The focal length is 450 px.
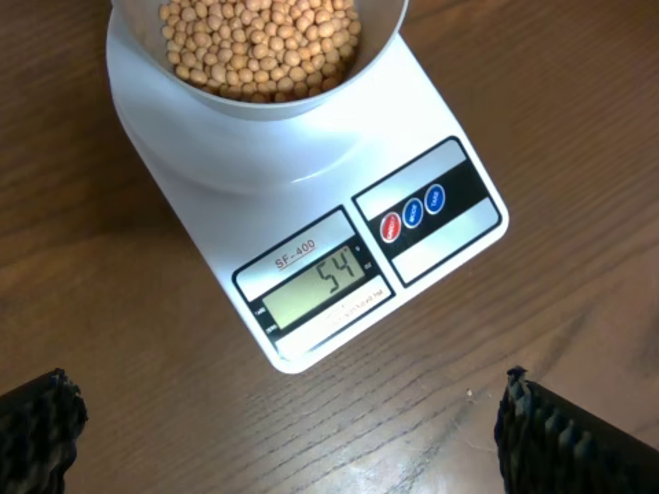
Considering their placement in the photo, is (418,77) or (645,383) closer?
(418,77)

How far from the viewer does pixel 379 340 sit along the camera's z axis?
0.246 meters

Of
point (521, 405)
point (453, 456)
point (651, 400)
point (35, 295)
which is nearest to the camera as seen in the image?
point (521, 405)

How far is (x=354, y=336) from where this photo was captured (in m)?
0.237

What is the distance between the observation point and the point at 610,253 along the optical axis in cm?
27.4

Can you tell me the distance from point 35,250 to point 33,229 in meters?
0.011

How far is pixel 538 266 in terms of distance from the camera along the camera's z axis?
266 mm

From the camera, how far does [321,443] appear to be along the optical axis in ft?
0.771

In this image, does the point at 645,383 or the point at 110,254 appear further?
the point at 645,383

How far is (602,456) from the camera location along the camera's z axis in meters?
0.072

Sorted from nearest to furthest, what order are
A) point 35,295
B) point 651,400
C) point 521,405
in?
point 521,405
point 35,295
point 651,400

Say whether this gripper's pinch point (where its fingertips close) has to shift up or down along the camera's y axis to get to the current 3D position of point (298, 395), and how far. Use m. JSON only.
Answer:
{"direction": "down", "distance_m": 0.045}

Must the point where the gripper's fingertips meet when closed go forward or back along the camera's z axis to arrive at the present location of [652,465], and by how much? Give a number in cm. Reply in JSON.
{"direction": "back", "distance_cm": 2.9}

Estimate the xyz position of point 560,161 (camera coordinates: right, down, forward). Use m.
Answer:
(0.137, -0.051, 0.275)

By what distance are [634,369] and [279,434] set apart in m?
0.206

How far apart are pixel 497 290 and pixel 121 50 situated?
230 millimetres

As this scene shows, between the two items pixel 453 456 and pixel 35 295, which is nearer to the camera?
pixel 35 295

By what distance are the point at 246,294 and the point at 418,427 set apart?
0.388ft

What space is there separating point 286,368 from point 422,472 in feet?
0.312

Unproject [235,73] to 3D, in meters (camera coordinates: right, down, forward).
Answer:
(-0.042, -0.077, 0.194)

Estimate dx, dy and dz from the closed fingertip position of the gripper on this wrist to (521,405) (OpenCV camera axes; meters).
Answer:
(0.049, -0.001, 0.002)

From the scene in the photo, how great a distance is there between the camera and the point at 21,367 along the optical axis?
0.705ft

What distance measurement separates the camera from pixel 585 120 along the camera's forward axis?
0.923 ft

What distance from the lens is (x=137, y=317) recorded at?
227 mm

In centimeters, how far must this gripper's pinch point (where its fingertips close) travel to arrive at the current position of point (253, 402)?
14.9

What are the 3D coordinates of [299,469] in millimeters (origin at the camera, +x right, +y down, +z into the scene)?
(-16, 117, 232)

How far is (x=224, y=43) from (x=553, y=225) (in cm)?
20.8
